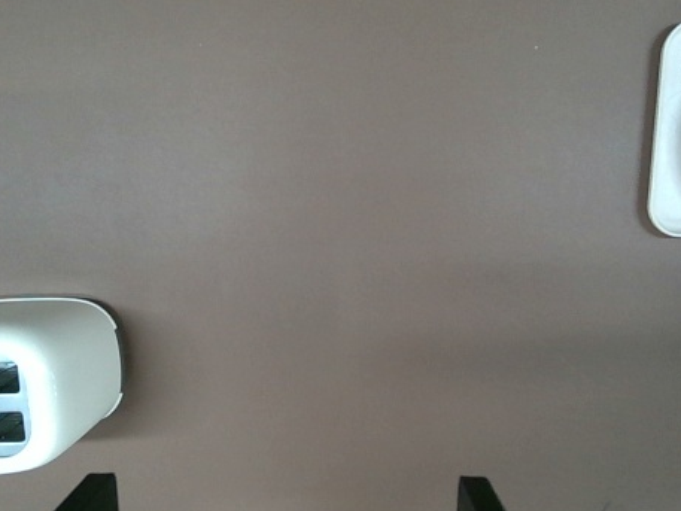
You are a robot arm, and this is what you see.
What's the camera depth reading for point (x=403, y=188)?
61.0 centimeters
Straight-line distance, point (x=617, y=295) to point (x=188, y=149)?
48.0 centimeters
Can you tell how far point (x=409, y=325) is from the camera?
61.9 centimeters
how far point (x=105, y=288) from point (x=403, y=188)
33.1 centimeters
Tell me the distance from the camera to point (x=105, y=288).
60.3 centimeters
Give me the direct distance from point (x=409, y=325) to point (x=64, y=9).
47.7 centimeters
